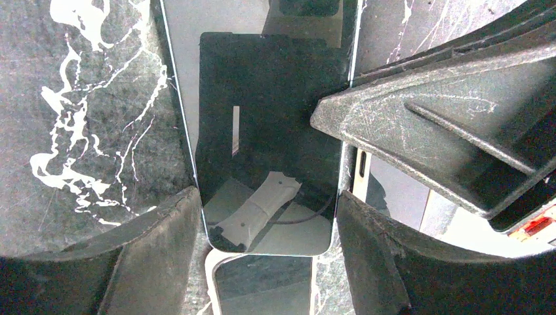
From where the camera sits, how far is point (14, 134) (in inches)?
4.37

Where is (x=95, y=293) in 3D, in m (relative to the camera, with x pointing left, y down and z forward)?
(0.038, 0.029, 0.060)

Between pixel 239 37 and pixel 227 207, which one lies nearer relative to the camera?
pixel 239 37

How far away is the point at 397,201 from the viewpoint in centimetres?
22.7

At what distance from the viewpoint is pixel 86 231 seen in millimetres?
139

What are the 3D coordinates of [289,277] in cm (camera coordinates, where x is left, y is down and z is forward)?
(-1.3, 9.0, 21.7)

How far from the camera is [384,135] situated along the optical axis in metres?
0.114

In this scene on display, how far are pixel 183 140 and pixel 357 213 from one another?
0.289 ft

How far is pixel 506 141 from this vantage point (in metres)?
0.107

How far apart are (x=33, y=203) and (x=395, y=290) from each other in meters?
0.148

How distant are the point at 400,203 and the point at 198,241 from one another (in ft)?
0.525

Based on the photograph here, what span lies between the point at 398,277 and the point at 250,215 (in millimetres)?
92

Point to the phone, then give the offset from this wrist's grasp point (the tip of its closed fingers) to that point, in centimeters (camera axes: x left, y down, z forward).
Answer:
(269, 131), offset (-0.1, -3.1, -1.4)

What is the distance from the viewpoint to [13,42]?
0.100m

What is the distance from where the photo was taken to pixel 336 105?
11.1cm

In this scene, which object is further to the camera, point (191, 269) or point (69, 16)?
point (191, 269)

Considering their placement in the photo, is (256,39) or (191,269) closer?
(256,39)

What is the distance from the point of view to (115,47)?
113 millimetres
